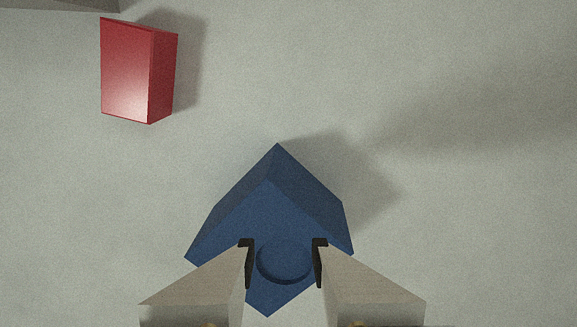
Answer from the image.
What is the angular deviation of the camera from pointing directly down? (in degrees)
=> 22
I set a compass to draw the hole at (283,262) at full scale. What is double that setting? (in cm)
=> 3.3
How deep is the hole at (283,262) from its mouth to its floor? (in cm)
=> 0.4
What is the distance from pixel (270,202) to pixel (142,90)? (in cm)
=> 9.3
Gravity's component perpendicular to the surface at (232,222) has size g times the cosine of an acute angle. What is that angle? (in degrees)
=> 0
